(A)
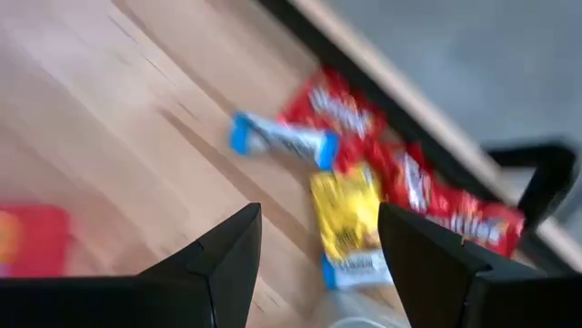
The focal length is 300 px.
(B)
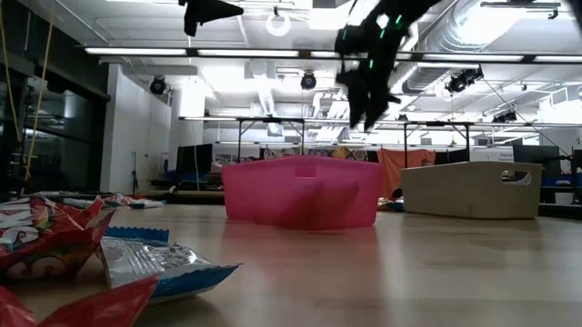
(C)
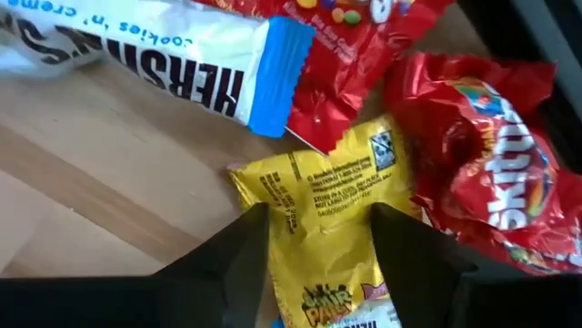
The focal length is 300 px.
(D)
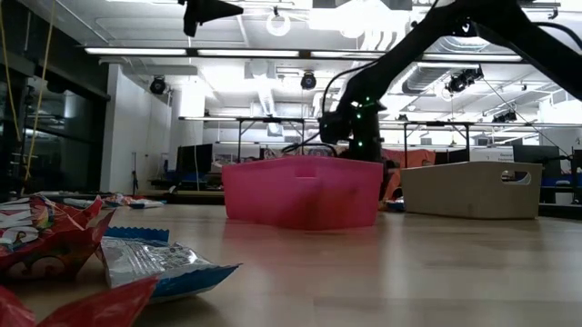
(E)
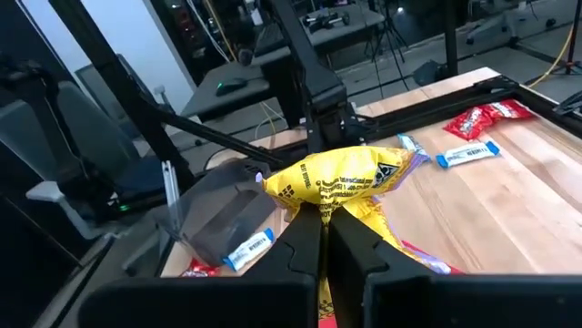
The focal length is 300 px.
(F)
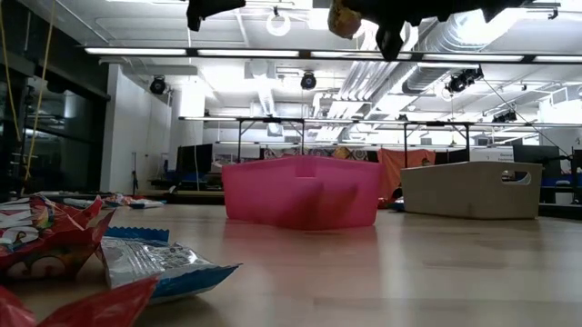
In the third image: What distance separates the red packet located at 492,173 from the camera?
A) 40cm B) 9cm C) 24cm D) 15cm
B)

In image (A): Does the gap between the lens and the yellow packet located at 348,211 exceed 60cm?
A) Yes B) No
B)

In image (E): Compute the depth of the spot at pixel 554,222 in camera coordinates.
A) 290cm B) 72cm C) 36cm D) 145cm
C)

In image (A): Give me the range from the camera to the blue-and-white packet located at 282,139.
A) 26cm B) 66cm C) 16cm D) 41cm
A)

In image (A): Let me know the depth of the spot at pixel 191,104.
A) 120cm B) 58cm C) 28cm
C)

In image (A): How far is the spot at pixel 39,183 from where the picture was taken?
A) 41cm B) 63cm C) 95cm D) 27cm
D)

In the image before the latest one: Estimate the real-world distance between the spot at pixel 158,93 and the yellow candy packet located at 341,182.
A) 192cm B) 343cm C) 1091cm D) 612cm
B)

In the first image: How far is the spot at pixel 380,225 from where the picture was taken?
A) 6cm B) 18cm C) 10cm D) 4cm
C)

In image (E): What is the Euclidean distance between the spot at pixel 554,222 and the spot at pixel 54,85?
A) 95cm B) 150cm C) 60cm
A)

